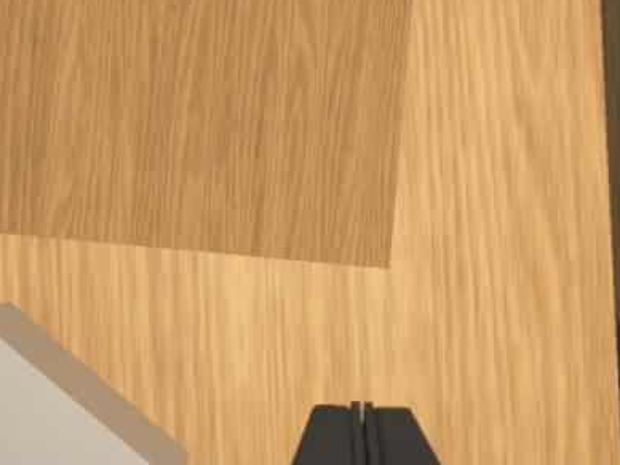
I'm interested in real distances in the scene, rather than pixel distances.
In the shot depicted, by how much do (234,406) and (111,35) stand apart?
21.1 centimetres

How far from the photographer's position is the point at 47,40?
38.5 cm

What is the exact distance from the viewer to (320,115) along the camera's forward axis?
0.396 meters

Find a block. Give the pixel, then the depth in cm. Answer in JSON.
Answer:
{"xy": [42, 425], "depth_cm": 31.2}

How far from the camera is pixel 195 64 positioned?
391 millimetres

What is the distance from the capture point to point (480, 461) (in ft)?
1.292

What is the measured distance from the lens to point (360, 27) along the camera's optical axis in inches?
15.80

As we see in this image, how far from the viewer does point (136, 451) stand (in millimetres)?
316

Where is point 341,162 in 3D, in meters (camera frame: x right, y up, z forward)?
(0.017, 0.039, 0.396)

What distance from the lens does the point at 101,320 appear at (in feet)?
1.244

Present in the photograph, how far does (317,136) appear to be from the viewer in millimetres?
395

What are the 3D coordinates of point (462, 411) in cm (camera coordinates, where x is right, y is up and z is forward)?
(8.5, -9.9, 39.4)

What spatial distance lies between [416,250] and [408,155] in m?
0.053

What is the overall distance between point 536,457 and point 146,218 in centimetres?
25.4

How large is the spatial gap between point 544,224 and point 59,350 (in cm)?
27.2
